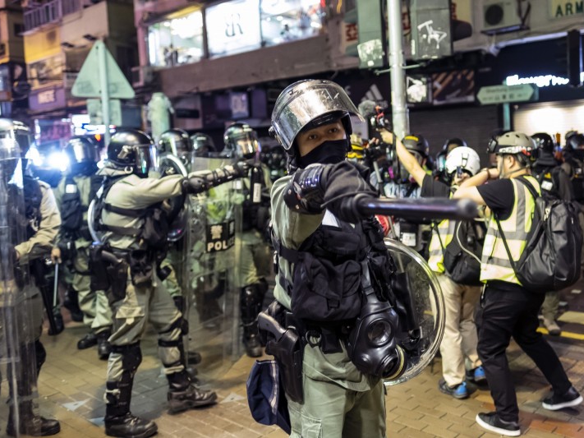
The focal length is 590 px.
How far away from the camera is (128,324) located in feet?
15.2

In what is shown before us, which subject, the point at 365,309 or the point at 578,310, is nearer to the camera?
the point at 365,309

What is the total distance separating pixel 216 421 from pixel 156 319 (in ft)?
3.17

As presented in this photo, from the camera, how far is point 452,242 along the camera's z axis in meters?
4.87

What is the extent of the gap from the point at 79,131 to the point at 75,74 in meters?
12.2

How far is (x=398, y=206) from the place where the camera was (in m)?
1.67

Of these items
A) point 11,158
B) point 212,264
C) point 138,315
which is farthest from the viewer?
point 212,264

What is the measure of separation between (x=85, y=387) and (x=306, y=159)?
165 inches

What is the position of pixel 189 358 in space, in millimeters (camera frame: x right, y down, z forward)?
(-1041, 1417, 6039)

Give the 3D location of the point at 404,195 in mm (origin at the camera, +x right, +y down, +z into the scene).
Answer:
(1097, -224, 5763)

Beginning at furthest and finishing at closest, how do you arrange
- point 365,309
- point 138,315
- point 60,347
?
point 60,347, point 138,315, point 365,309

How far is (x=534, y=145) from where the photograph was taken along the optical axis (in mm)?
4507

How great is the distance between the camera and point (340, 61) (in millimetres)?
16510

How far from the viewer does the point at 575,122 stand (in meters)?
15.1

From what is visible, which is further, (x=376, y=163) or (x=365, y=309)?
(x=376, y=163)

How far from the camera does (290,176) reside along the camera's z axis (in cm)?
237

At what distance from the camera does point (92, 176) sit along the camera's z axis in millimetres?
7482

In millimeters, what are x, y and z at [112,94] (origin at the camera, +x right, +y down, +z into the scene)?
(-2288, -1588, 7588)

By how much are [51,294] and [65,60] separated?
2330 cm

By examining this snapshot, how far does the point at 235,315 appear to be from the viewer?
5.88 m

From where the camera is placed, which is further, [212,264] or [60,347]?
[60,347]

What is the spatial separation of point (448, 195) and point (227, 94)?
17359mm

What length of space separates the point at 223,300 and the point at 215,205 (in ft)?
3.08
